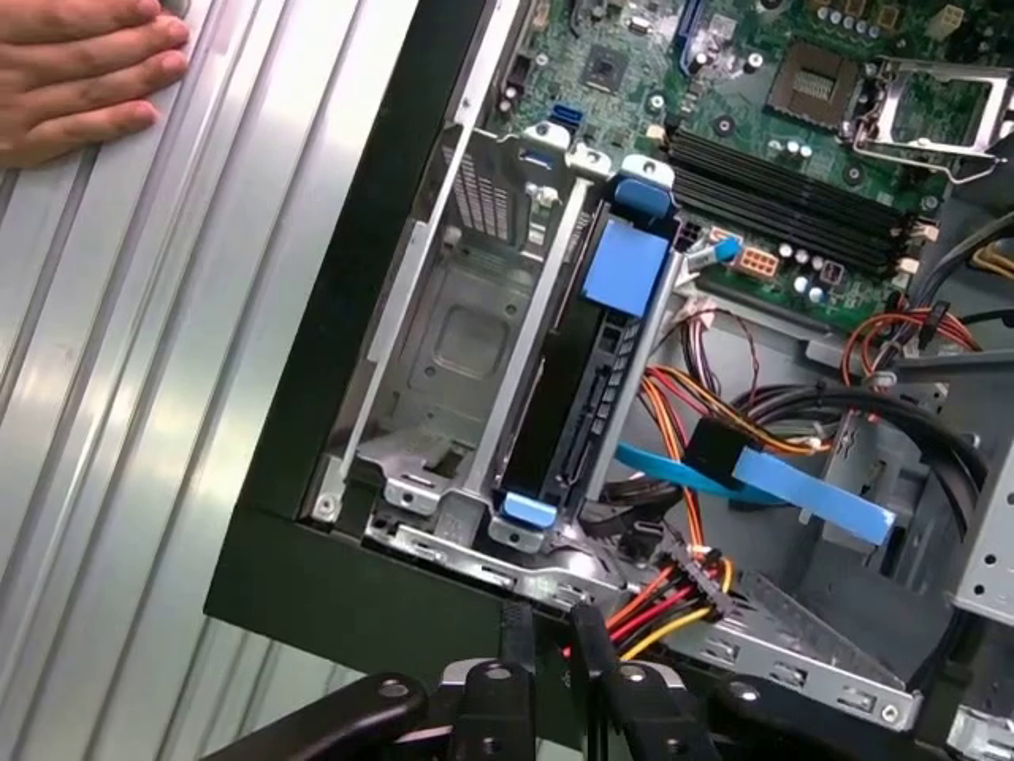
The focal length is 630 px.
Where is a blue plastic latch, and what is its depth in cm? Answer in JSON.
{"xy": [518, 508], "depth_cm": 19.3}
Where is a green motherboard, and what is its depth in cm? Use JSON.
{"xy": [613, 62], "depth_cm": 33.7}
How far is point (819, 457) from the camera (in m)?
0.332
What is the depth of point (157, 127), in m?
0.357
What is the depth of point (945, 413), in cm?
27.8
